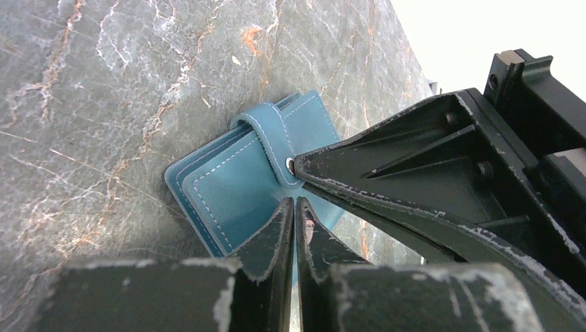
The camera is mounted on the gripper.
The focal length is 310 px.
Compute the depth of the spot at pixel (268,258) in camera coordinates. Roughly is fine. about 3 in
What distance is the spot at pixel (347,195) from the camera at? Roughly is fine. about 5 in
I'd like the distance from the camera to the spot at pixel (64,126). Roughly is fine. about 4 in
If I'm looking through this camera, how far away is the spot at pixel (485,145)? Roughly is fine. about 4 in
Work out how far the spot at pixel (369,39) is from the camera's viewpoint. Roughly is fine. about 12 in
What distance is there between the spot at pixel (485,145) and the spot at pixel (268,258)? Roughly is fine. about 4 in
